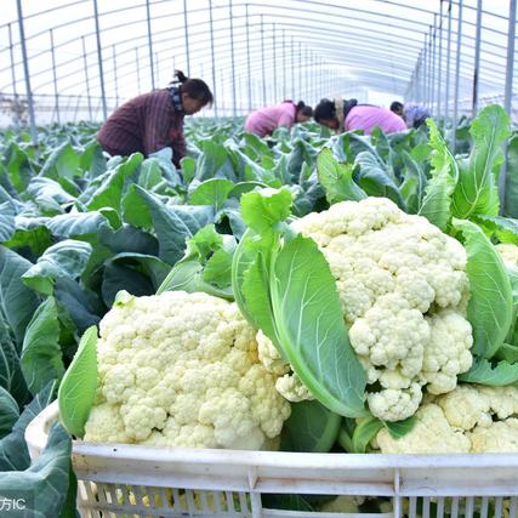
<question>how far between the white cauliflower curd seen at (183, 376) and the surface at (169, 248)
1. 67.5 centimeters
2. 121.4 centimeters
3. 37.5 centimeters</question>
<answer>3.</answer>
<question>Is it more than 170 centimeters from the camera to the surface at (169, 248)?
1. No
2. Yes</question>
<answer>1.</answer>
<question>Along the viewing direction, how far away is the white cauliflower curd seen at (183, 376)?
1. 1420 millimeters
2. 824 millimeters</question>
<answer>2.</answer>
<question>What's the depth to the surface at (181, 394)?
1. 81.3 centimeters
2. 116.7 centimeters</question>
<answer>1.</answer>
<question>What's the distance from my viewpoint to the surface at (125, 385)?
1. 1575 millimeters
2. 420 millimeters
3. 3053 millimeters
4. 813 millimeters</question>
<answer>4.</answer>
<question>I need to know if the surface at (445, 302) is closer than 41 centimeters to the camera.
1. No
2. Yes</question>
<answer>1.</answer>
